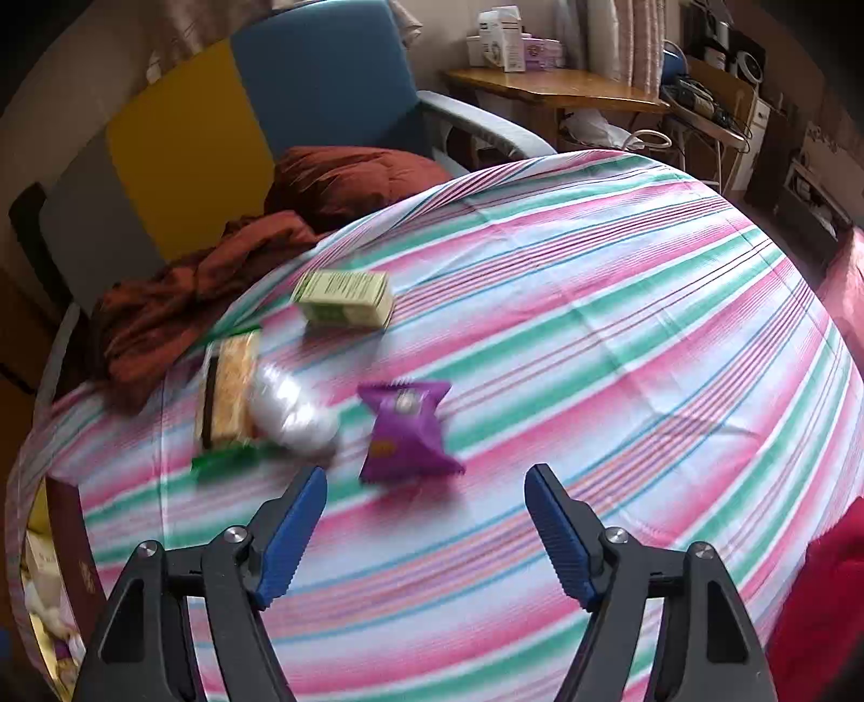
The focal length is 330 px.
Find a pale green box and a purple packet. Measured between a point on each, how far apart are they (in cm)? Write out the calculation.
Pale green box: at (346, 300), depth ≈ 22.2 cm
Purple packet: at (405, 427), depth ≈ 16.5 cm
Difference in the image plane ≈ 9.1 cm
Depth difference = 22.2 - 16.5 = 5.7 cm
Straight-line distance = √(difference in the image plane² + depth difference²) = √(9.1² + 5.7²) = 10.7 cm
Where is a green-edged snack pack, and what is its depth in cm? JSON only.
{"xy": [227, 389], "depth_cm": 21.4}
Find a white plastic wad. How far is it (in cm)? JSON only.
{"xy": [292, 411], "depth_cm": 18.5}
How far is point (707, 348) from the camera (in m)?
0.191
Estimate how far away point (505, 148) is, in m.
0.424
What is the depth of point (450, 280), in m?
0.256
